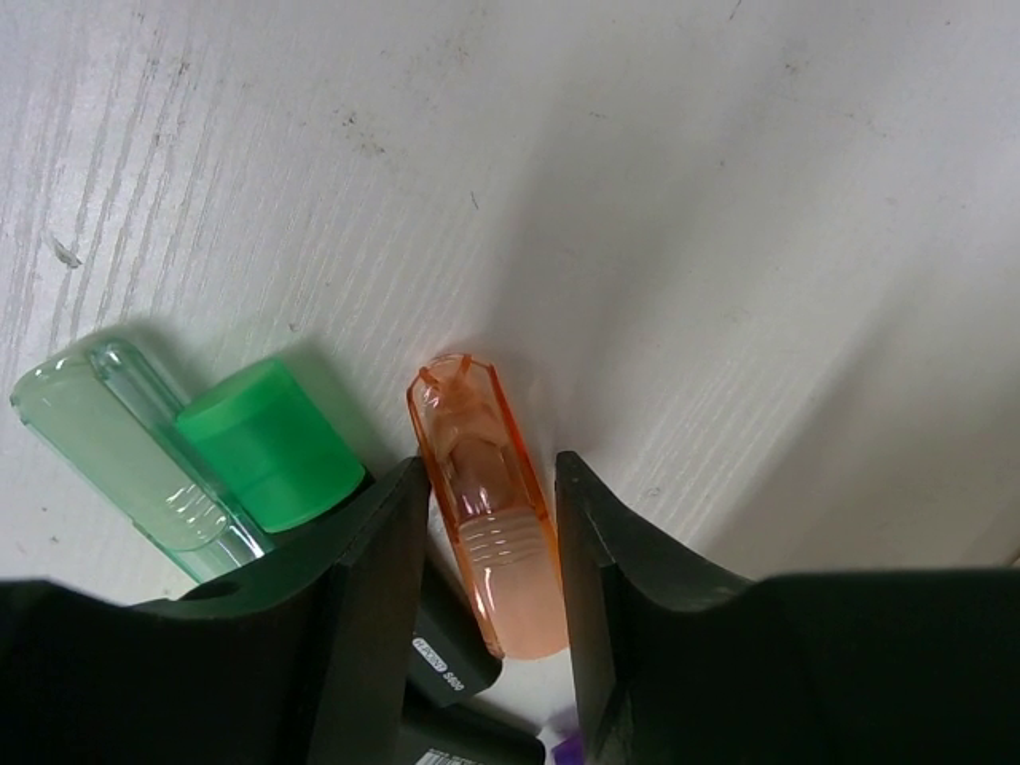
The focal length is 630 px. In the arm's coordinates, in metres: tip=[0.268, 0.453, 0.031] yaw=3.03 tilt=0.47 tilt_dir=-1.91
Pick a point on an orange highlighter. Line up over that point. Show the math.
Orange highlighter: at (490, 501)
Where the gripper would land: (491, 468)
Gap right in the picture ≈ -0.001 m
Gap up in the picture ≈ 0.000 m
Picture right, in the arm's axes = (cos(yaw), sin(yaw)) = (cos(3.03), sin(3.03)) = (-0.994, 0.111)
Picture up, in the arm's axes = (-sin(yaw), cos(yaw)) = (-0.111, -0.994)
Move = gap right × picture right + gap up × picture up = -0.001 × (-0.994, 0.111) + 0.000 × (-0.111, -0.994) = (0.001, 0.000) m
Target = tip + move = (0.268, 0.453) + (0.001, 0.000) = (0.269, 0.453) m
Distance to move = √(0.001² + 0.000²) = 0.001 m
Lined up to begin with (within 0.02 m)? 0.001 < 0.02, so yes
